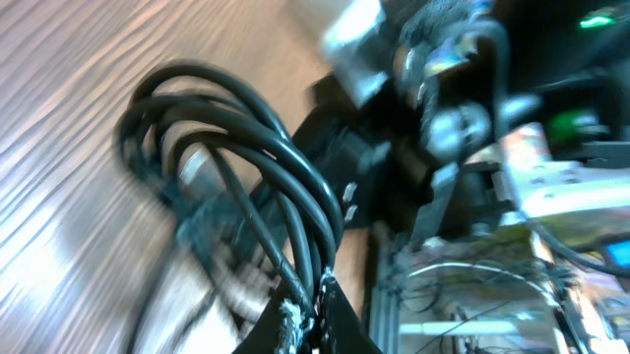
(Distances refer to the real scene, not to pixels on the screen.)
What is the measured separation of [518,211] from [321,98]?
28.0 cm

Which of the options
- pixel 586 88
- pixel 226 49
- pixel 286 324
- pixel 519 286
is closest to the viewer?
pixel 286 324

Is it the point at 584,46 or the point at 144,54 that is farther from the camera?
the point at 144,54

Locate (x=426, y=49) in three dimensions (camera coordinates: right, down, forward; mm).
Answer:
(39, -46, 113)

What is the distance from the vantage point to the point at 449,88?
179 mm

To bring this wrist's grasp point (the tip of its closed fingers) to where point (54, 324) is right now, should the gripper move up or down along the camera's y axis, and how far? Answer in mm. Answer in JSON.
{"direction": "down", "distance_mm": 57}

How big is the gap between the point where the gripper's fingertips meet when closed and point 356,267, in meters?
0.332

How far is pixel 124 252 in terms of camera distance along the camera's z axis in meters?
0.233

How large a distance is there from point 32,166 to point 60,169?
0.047 feet

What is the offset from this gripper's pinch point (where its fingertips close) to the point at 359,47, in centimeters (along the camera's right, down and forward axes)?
(1.6, -7.9, 1.7)

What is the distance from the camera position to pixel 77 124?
0.775 feet

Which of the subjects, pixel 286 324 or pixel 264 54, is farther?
pixel 264 54

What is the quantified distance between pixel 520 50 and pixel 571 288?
4.729 ft

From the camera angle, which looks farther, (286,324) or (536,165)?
(536,165)

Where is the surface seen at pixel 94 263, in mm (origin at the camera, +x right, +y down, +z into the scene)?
(-152, 59, 218)

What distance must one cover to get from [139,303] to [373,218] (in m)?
0.180

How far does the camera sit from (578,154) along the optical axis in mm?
192

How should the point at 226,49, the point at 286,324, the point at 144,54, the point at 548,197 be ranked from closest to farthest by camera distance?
the point at 286,324 → the point at 144,54 → the point at 548,197 → the point at 226,49

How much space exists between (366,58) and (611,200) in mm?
343

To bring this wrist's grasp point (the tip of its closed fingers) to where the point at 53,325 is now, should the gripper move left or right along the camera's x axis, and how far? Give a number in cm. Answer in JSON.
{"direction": "left", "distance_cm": 15.9}

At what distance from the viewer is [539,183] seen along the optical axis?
0.333 m

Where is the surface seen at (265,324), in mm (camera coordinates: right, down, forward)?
(-10, 29, 64)

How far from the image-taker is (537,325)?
49.15 inches

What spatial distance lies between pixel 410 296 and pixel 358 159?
14.14 inches

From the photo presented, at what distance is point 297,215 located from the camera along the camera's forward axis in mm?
90

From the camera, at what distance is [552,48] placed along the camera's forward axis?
0.150 metres

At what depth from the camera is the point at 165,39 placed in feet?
1.029
